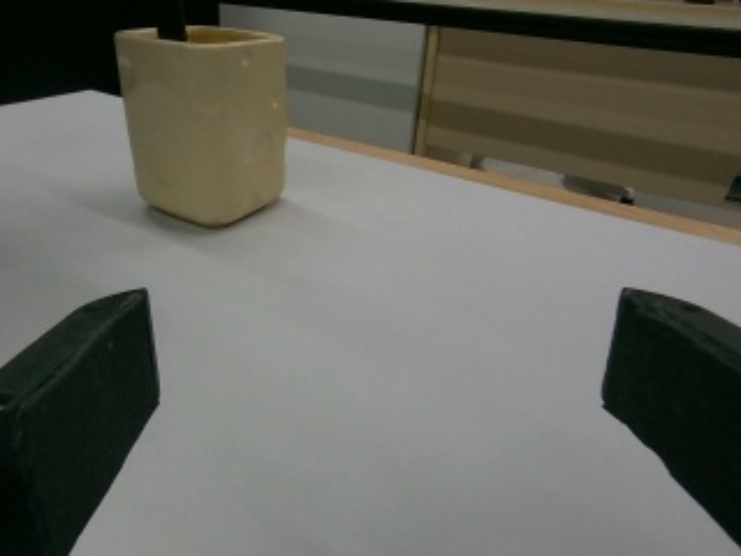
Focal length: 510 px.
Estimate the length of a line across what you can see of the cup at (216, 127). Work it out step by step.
Real size: about 9.7 cm
Edges: (128, 127), (285, 127)
Size in the image = 285 - 128 = 157 px
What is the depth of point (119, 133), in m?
0.493
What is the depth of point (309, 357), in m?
0.223
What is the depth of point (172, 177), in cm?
31.0
